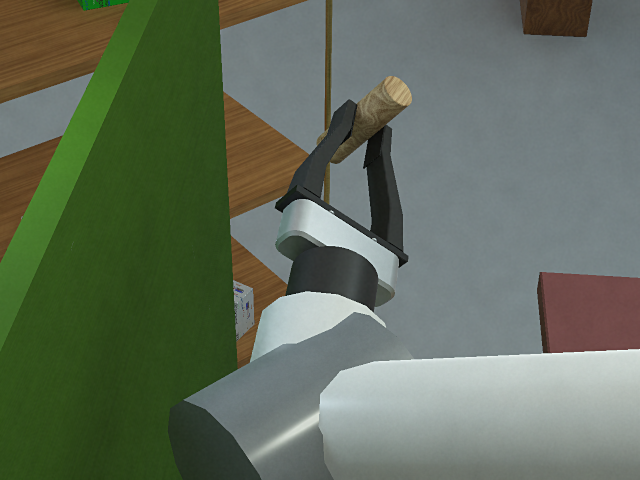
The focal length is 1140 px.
The depth at the cylinder located at (373, 114) is seventy-six centimetres.
The distance separating the cylinder located at (373, 114) and point (407, 468) is roughly thirty centimetres.
The distance separating point (498, 377) and point (257, 180) is roughly one hundred nine centimetres.
From the lens, point (531, 76) is about three hundred one centimetres away.
The estimated depth of point (498, 377) from the camera is fifty-three centimetres.
The image puts point (407, 468) at a depth of fifty-four centimetres.
In camera coordinates, point (71, 113) has a depth of two hundred eighty-four centimetres.
